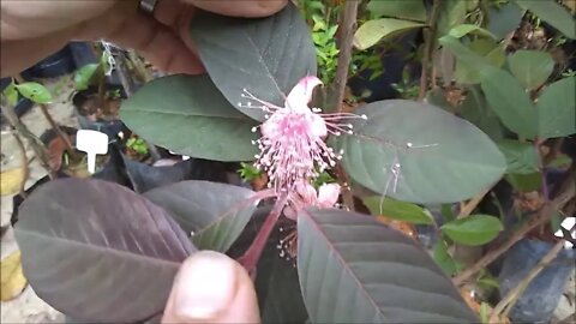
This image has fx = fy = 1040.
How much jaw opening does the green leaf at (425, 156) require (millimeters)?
46 millimeters or so.

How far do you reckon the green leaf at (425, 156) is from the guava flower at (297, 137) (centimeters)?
Best guess: 7 centimeters.

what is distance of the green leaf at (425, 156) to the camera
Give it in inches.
Close to 19 inches.

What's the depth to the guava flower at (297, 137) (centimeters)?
About 51 centimeters from the camera.

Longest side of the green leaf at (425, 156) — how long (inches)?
3 inches end to end.

